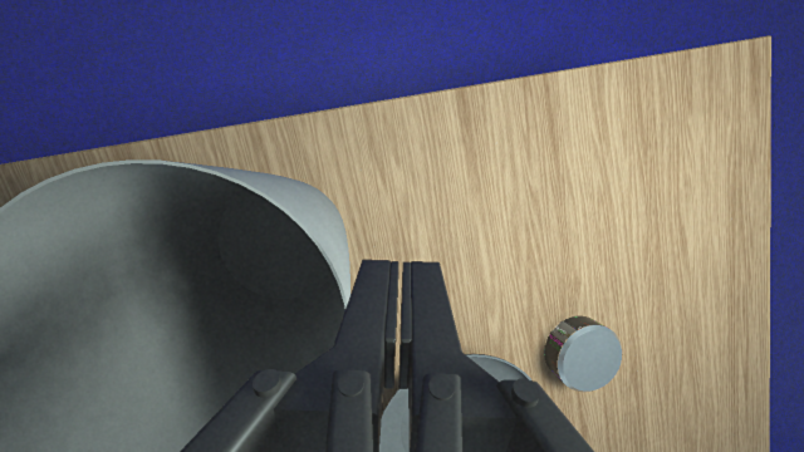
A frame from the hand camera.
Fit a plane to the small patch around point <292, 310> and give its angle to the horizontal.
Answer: 87 degrees
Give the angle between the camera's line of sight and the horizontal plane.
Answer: 78 degrees
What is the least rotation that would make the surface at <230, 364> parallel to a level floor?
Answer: 89 degrees
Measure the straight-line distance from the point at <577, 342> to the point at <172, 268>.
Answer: 409mm
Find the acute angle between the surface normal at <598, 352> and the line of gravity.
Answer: 0 degrees
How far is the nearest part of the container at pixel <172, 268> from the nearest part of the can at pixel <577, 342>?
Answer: 269mm
